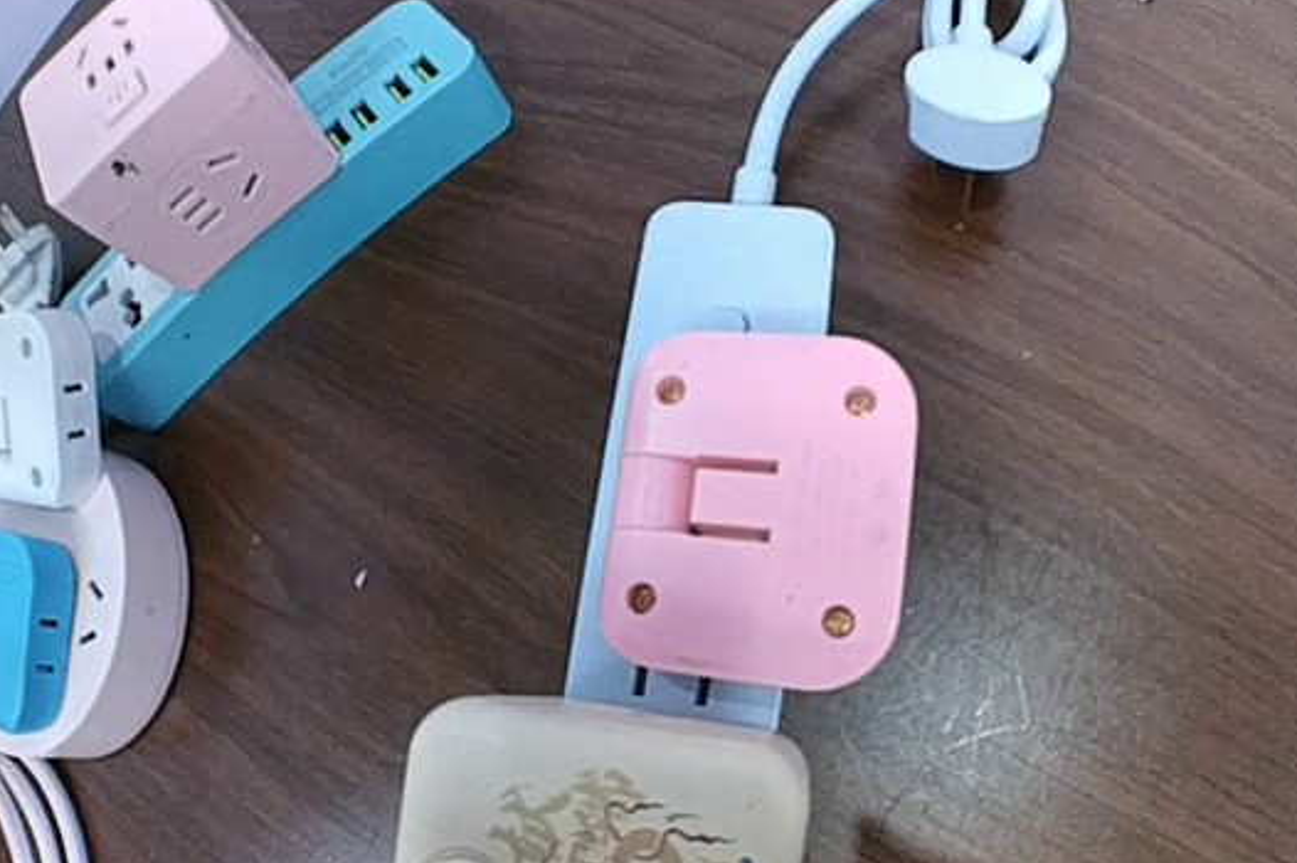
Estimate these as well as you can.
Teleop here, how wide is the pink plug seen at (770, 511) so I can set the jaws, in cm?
5.5
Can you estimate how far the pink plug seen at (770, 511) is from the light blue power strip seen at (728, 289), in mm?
59
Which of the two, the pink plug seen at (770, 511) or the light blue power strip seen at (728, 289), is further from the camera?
light blue power strip
